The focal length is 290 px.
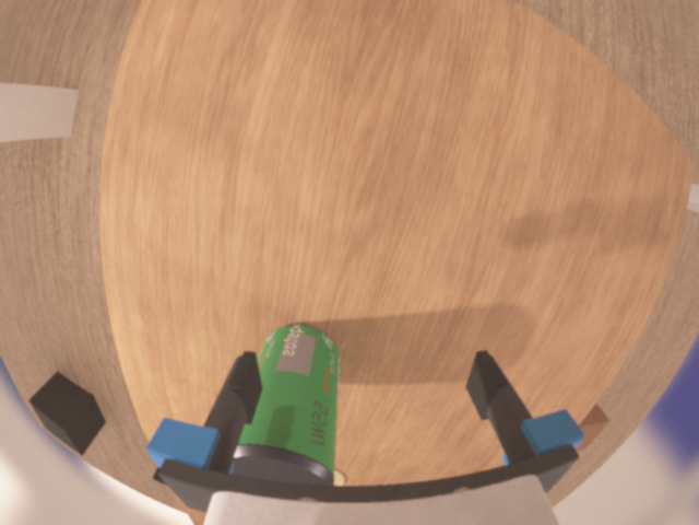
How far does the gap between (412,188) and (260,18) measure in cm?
16.9

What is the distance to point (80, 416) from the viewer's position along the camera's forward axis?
1.367m

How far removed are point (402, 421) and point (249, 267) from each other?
0.219 meters

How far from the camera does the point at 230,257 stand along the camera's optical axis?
20.5cm

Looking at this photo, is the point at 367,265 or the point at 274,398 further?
the point at 367,265

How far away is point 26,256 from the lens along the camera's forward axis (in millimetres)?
1164

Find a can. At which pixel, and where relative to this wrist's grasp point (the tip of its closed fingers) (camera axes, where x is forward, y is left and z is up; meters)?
(294,410), offset (0.036, 0.037, -0.037)

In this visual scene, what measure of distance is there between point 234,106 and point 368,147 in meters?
0.099

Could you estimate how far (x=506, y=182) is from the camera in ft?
0.607

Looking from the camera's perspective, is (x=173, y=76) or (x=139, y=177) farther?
(x=139, y=177)

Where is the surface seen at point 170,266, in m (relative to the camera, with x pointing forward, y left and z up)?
(0.208, 0.150, -0.003)

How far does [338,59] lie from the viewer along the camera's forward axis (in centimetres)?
15.8

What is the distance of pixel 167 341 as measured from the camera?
0.769ft

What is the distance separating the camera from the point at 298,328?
0.214 meters

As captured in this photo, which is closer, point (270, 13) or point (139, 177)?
point (270, 13)

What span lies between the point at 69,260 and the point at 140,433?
1.614 meters

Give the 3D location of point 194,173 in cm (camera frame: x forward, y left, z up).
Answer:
(18.3, 11.4, 6.6)

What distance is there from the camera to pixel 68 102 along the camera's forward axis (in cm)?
80.4
